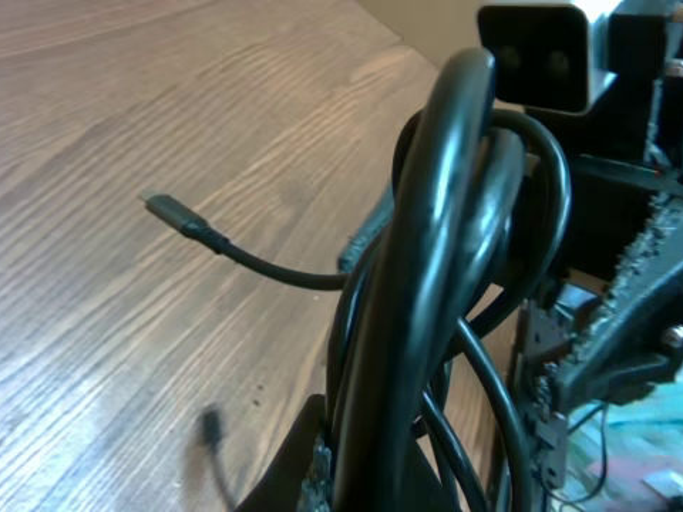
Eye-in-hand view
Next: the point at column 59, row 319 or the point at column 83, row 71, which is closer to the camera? The point at column 59, row 319.
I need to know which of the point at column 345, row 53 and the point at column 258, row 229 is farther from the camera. The point at column 345, row 53.
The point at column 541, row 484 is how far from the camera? 414 millimeters.
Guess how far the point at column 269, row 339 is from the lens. 396 millimeters.
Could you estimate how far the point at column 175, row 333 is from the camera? 362 millimeters.
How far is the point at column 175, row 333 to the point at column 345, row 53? 543 millimeters.
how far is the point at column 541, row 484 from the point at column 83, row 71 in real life 588 millimeters.
